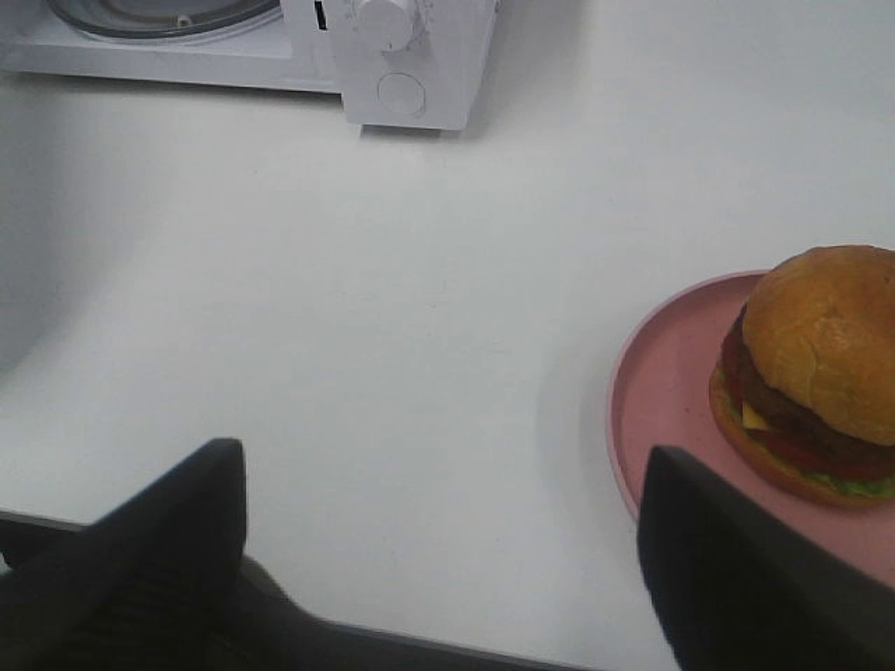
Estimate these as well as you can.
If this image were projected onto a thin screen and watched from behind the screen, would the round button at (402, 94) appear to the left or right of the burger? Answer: right
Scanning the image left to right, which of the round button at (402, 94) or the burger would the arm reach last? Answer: the burger
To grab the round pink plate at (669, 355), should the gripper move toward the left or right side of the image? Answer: right
